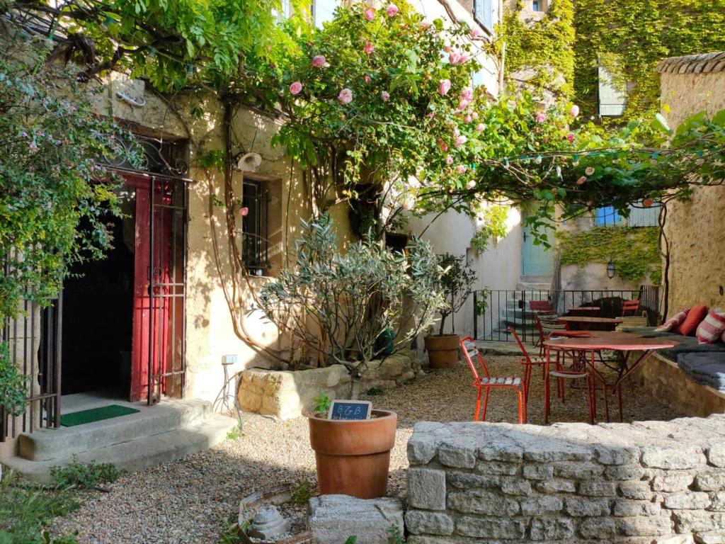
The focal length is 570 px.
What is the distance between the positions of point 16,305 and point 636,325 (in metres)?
8.81

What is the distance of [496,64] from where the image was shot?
487 inches

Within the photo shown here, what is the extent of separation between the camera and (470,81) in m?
6.44

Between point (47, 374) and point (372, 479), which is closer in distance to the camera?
point (372, 479)

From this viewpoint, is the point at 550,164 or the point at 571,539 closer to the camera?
the point at 571,539

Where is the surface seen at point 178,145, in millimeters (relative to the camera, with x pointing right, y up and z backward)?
(-1717, 1181, -5344)

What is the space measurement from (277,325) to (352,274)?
209cm

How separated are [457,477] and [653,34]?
14464 mm

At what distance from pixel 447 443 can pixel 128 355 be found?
155 inches

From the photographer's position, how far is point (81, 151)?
10.5 feet

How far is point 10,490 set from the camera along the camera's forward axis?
3342 millimetres

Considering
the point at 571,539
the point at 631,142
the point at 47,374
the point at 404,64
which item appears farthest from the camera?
the point at 631,142

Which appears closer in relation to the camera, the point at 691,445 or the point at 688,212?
the point at 691,445

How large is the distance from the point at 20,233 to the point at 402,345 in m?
5.08

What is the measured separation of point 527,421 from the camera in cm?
527

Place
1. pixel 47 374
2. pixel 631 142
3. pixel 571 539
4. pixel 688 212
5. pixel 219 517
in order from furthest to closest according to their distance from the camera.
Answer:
pixel 688 212, pixel 631 142, pixel 47 374, pixel 219 517, pixel 571 539

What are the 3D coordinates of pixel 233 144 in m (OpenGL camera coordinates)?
(-1.28, 1.26, -5.68)

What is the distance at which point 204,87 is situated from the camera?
486cm

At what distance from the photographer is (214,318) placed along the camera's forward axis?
5535mm

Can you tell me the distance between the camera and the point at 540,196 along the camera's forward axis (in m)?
6.70

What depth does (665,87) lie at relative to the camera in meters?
8.46

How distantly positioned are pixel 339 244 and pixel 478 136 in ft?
6.96

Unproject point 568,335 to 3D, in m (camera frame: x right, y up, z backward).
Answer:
(2.32, -0.71, -6.43)
